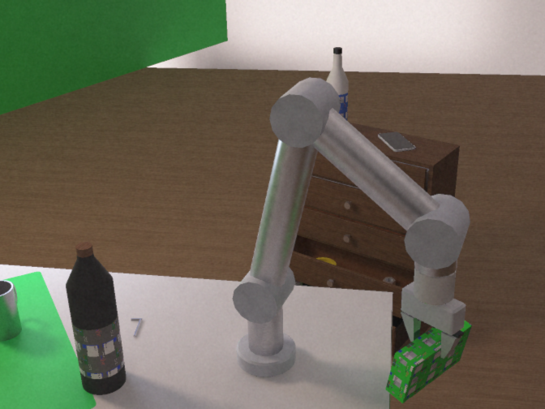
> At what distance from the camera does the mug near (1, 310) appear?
1.6 m
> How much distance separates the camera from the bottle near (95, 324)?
1.4 m
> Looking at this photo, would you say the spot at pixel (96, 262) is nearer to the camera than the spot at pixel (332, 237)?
Yes
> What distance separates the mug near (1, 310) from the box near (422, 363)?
0.9 m
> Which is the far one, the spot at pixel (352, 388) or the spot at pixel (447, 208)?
The spot at pixel (352, 388)
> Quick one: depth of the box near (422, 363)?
1.3 m
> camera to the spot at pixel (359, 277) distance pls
2.5 m
